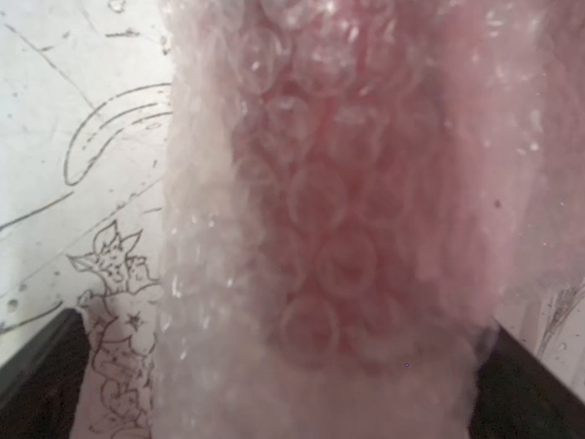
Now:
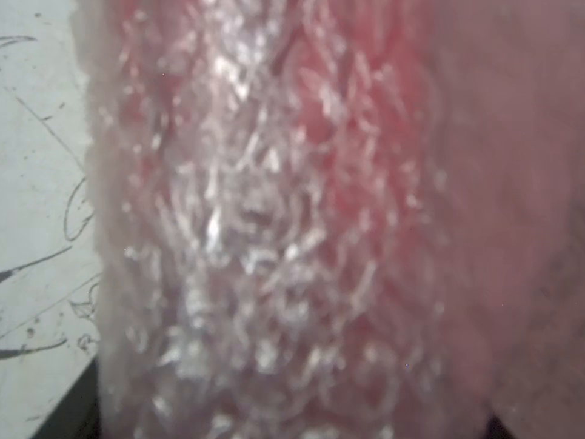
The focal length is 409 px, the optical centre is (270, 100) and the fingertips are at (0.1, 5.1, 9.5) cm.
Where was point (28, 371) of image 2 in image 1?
[6, 354]
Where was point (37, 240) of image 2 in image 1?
[26, 190]
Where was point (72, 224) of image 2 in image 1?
[74, 167]
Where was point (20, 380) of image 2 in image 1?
out of view
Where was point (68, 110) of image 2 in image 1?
[73, 40]
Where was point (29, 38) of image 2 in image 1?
out of view
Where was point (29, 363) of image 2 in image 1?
[8, 343]
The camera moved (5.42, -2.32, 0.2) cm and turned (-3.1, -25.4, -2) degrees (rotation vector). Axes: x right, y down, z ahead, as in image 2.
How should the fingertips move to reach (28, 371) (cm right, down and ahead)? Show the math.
Same point in image 1: (6, 354)
Lens distortion: small
Corrected for the turn = (6, 354) rotated by (3.1, 25.4, 2) degrees = (214, 284)
Disparity in x = 214 - 28 = 186 px
Pixels from centre = 214 - 270 = -56 px
Depth = (focal length * move right - pixels from centre * move ahead) / disparity = (409 * 5.42 - (-56) * 0.2) / 186 = (2216.78 - (-11.2)) / 186 = 2227.98 / 186 = 12.0 cm
Right of the camera ~ -7.1 cm
Down from the camera ~ 7.5 cm
From the fingertips = (right, down, depth) - fingertips = (-7.1, 7.5, 12.0) - (0.1, 5.1, 9.5) = (-7.2, 2.4, 2.5) cm
Between the fingers? no
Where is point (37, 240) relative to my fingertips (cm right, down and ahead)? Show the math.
Same point in image 1: (26, 190)
Lens distortion: small
Corrected for the turn = (26, 190) rotated by (3.1, 25.4, 2) degrees = (230, 152)
Disparity in x = 230 - 37 = 193 px
Pixels from centre = 230 - 270 = -40 px
Depth = (focal length * move right - pixels from centre * move ahead) / disparity = (409 * 5.42 - (-40) * 0.2) / 193 = (2216.78 - (-8)) / 193 = 2224.78 / 193 = 11.5 cm
Right of the camera ~ -6.5 cm
Down from the camera ~ 3.7 cm
From the fingertips = (right, down, depth) - fingertips = (-6.5, 3.7, 11.5) - (0.1, 5.1, 9.5) = (-6.6, -1.4, 2.0) cm
Between the fingers? no
